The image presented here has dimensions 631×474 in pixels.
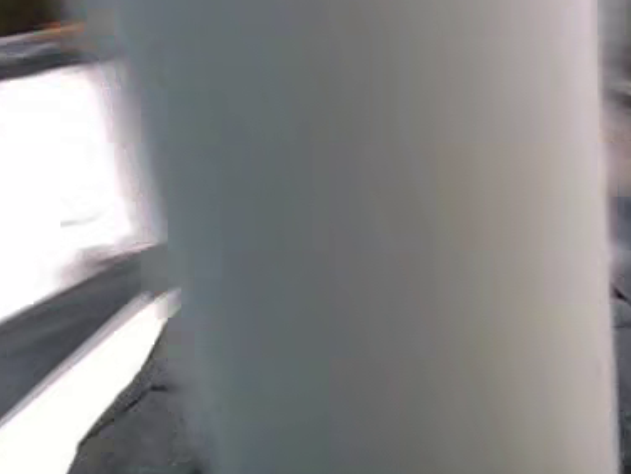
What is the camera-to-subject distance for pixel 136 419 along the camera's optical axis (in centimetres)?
7.0

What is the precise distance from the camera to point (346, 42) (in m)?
0.055

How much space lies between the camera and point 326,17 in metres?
0.055

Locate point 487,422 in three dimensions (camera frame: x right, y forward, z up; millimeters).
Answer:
(14, 56, -15)

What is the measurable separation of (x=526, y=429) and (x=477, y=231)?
1.7 centimetres

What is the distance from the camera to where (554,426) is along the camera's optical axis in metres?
0.057

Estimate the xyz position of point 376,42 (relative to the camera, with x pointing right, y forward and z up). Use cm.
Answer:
(0.5, 5.5, 1.6)

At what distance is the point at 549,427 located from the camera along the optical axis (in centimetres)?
5.7

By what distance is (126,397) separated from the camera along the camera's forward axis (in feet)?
0.246

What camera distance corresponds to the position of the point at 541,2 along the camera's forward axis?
5.7 cm

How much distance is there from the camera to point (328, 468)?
0.058 metres

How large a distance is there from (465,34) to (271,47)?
16mm

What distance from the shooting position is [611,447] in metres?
0.061

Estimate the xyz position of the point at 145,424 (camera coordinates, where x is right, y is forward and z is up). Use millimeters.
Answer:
(-17, 70, -19)

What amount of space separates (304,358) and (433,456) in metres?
0.013
